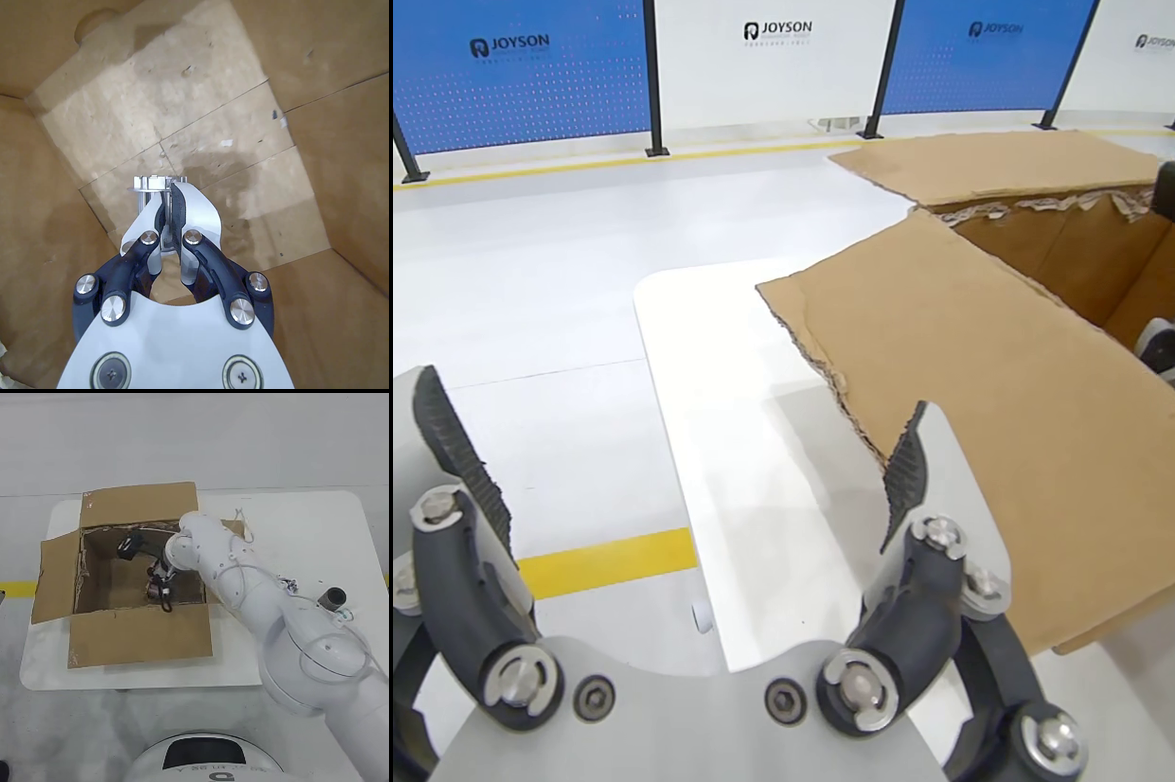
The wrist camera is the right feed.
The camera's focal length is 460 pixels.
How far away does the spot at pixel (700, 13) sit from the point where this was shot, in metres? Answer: I'd estimate 2.26 m.
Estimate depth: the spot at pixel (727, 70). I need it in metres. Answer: Estimated at 2.51 m.
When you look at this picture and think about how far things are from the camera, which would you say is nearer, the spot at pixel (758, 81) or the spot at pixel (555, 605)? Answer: The spot at pixel (555, 605) sits closer.
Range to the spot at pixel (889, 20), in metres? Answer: 2.66 m, roughly.
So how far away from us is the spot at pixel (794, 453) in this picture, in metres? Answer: Somewhere near 0.36 m.
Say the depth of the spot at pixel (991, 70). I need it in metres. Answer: Depth: 3.11 m.
